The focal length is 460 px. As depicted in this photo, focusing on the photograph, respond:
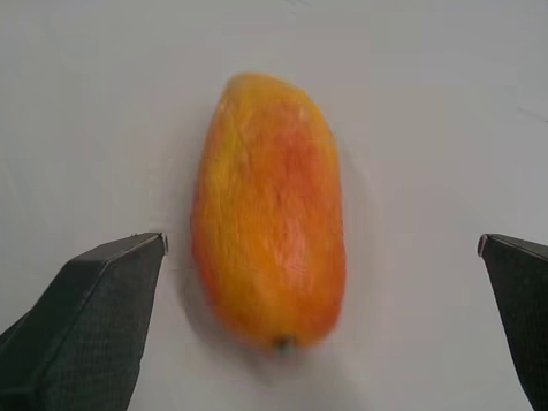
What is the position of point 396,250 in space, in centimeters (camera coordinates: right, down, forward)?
(4.9, 1.8, 18.0)

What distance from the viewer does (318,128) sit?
6.75 inches

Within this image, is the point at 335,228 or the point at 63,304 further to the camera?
the point at 335,228

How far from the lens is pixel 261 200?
0.468 ft

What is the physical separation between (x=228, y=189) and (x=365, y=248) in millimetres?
65

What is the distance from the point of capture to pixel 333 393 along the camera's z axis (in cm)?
14.7

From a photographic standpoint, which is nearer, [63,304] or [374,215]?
[63,304]

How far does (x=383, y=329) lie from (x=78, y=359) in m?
0.12

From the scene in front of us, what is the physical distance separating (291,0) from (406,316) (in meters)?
0.23

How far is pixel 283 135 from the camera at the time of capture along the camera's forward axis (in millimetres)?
161

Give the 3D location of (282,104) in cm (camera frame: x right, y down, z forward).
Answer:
(0.3, -3.8, 17.1)

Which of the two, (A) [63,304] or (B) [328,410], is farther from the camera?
(B) [328,410]

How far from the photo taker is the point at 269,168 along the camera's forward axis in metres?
0.15

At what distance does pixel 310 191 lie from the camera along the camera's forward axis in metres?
0.15

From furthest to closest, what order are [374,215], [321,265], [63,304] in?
[374,215] > [321,265] > [63,304]

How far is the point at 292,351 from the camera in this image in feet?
0.51

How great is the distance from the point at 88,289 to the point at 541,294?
0.243 feet

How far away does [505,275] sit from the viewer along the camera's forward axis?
8.8 centimetres

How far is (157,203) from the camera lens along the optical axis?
0.616 feet

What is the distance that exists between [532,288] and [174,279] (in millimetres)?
121

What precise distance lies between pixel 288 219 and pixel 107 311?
0.251ft

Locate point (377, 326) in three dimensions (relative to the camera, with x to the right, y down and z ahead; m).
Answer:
(0.037, 0.044, 0.162)

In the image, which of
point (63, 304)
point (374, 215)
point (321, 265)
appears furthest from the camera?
point (374, 215)
